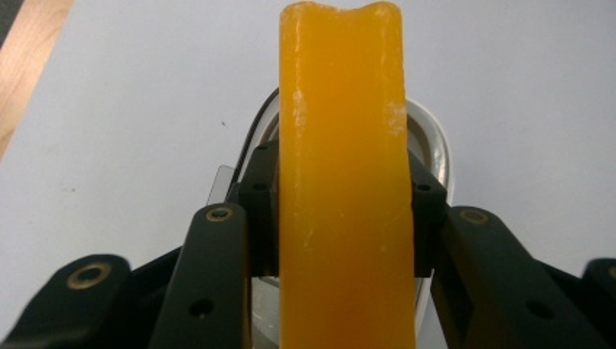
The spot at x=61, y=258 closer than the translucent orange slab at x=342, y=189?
no

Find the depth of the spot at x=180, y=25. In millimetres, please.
208

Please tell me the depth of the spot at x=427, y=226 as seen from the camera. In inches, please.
3.2

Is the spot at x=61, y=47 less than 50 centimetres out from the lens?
yes

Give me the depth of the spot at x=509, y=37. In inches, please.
7.4

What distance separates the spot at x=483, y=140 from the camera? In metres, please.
0.178

